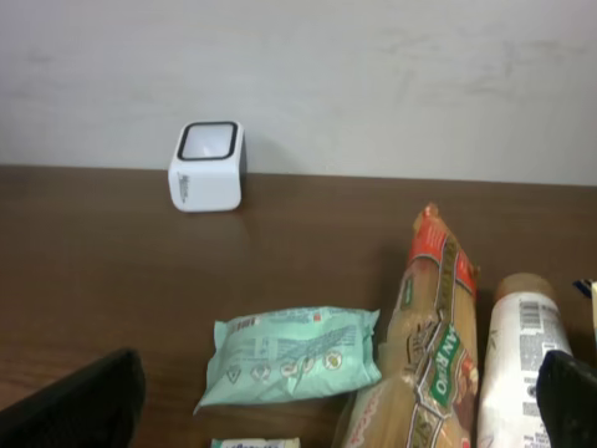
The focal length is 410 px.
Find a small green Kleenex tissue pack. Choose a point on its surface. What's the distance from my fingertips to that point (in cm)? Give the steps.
Where the fingertips would meet: pixel (337, 370), depth ≈ 9.5 cm
Small green Kleenex tissue pack: pixel (294, 354), depth ≈ 27.8 cm
Forward = object depth − fingertip depth = 27.8 − 9.5 = 18.3 cm
Right of the fingertips ≈ -3.0 cm
Down from the fingertips ≈ 5.6 cm
Straight-line distance = √(forward² + right² + down²) = √(18.3² + (-3.0)² + 5.6²) = 19.4 cm
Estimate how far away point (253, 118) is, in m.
0.608
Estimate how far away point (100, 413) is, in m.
0.079
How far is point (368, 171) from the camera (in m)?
0.627
